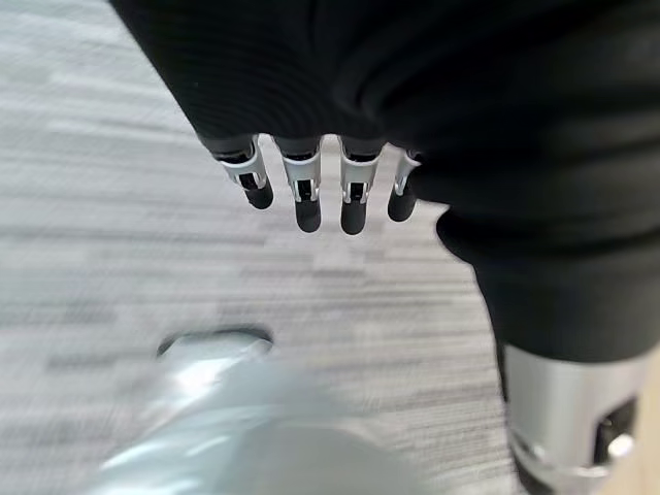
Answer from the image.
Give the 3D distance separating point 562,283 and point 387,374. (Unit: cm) Roughly 58.6 cm.
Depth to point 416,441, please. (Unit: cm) Roughly 59.7 cm.
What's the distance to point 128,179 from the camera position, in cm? Roughly 54.1 cm.
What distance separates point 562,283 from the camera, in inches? Roughly 2.0 in.
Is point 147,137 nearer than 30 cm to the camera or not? No.
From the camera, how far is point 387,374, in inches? Roughly 23.5 in.
